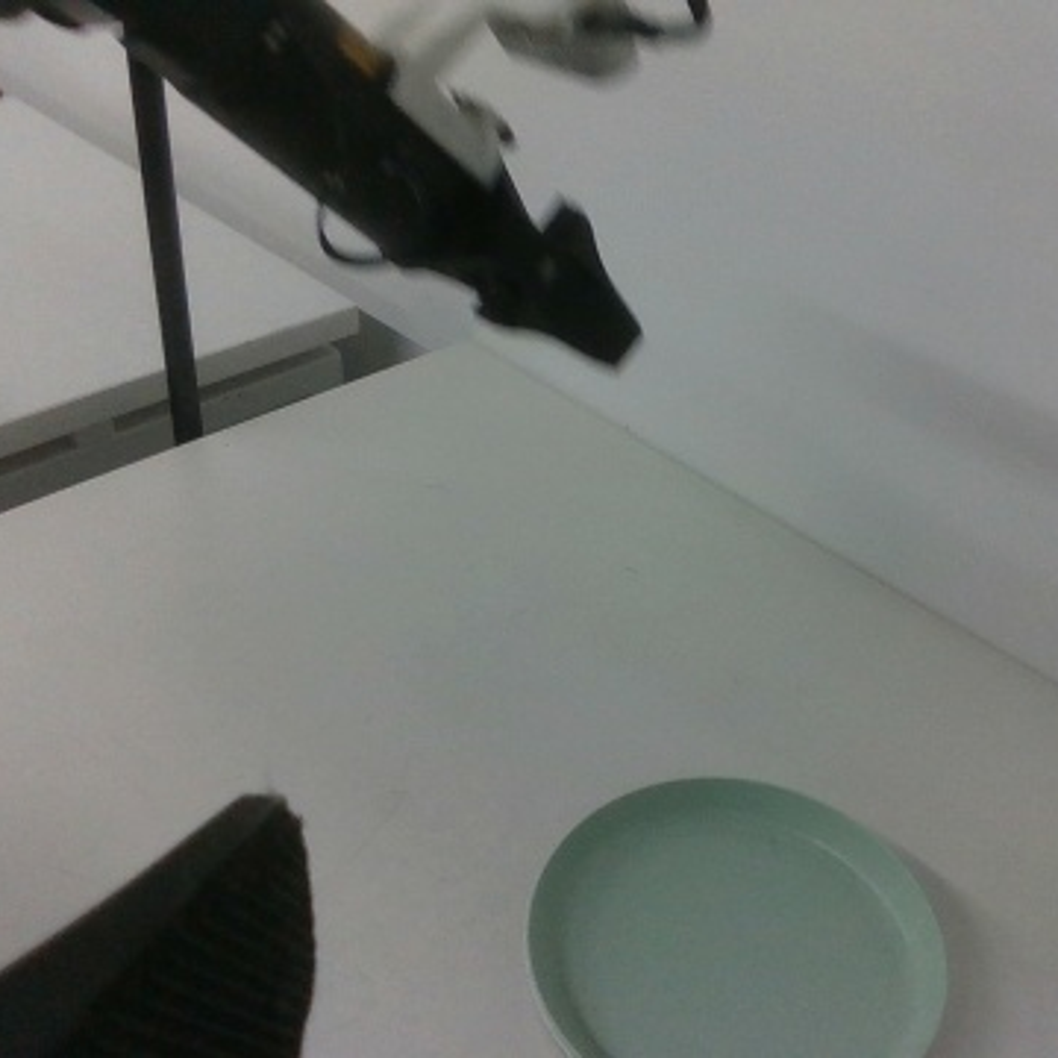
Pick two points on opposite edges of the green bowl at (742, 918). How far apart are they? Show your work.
Real span ≈ 18.2 cm
Opposite edges: (530, 918), (936, 918)
Span in pixels = 936 - 530 = 406 px
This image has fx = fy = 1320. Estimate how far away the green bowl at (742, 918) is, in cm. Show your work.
Distance = focal length * real span / span in pixels = 1320 * 18.2 / 406 = 59.2 cm
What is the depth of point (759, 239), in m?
0.783
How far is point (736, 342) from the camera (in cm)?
83.2
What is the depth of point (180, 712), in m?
0.694
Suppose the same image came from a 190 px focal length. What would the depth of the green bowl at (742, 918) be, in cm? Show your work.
Distance = focal length * real span / span in pixels = 190 * 18.2 / 406 = 8.5 cm
